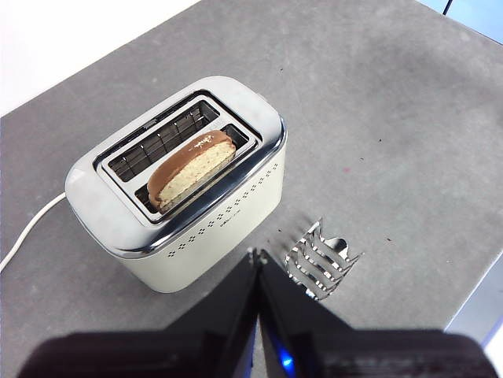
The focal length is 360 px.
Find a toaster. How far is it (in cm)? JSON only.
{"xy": [181, 229], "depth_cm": 37.0}
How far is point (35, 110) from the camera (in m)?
0.68
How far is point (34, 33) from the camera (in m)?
0.63
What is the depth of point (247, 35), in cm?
77.7
